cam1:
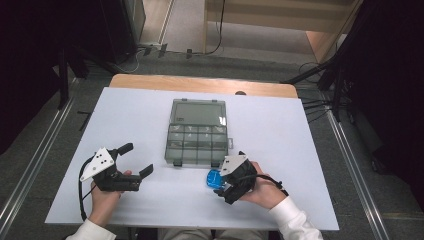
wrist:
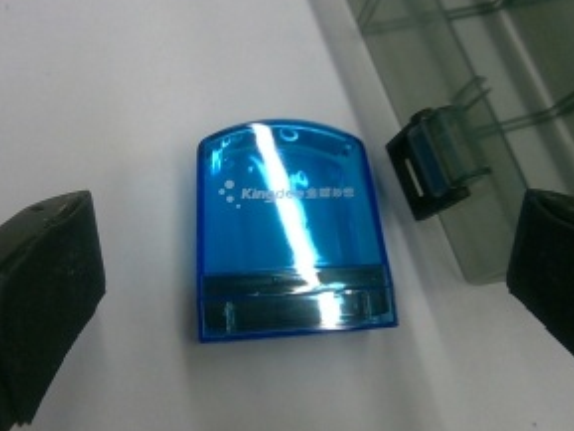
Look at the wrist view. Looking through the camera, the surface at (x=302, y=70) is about fifteen centimetres away.
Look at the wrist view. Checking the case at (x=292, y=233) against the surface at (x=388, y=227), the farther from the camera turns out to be the surface at (x=388, y=227).
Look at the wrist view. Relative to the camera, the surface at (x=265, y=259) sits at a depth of eleven centimetres.
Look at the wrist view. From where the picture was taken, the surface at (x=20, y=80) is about thirteen centimetres away.
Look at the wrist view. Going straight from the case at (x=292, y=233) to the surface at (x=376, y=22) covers eight centimetres.
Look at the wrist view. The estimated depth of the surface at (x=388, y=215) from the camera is fourteen centimetres.
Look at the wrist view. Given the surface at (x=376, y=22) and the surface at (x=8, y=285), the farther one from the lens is the surface at (x=376, y=22).
